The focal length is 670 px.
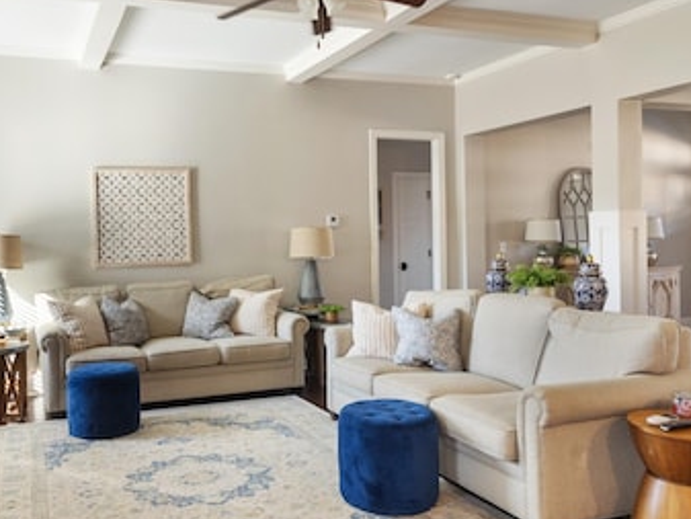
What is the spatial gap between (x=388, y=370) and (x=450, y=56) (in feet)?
11.6

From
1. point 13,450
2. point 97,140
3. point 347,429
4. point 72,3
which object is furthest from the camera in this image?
point 97,140

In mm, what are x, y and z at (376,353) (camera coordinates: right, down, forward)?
(187, 624, 4442)

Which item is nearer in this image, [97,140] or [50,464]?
[50,464]

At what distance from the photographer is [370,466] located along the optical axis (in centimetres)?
299

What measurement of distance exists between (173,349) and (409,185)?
15.5ft

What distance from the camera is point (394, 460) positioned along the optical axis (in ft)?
9.76

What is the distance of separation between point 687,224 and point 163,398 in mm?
7437

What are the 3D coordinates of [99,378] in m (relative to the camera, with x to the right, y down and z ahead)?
(-1.58, 0.76, 4.09)

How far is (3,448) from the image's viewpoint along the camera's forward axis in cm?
385

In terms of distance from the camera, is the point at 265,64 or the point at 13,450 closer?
the point at 13,450

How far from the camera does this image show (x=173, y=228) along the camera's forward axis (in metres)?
6.02

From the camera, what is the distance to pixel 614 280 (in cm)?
577

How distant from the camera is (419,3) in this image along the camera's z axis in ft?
12.9

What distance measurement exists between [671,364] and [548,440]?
29.0 inches

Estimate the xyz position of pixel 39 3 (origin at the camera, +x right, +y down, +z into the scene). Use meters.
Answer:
(-2.10, -1.75, 4.53)

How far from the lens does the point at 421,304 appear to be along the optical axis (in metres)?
4.60

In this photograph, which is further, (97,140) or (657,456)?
(97,140)

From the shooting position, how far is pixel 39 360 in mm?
4789

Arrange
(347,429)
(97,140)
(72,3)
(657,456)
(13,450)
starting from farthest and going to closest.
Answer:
(97,140), (72,3), (13,450), (347,429), (657,456)

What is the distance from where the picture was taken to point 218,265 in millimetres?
6219

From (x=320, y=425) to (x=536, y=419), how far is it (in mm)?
2059

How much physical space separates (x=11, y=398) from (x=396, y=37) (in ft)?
13.7
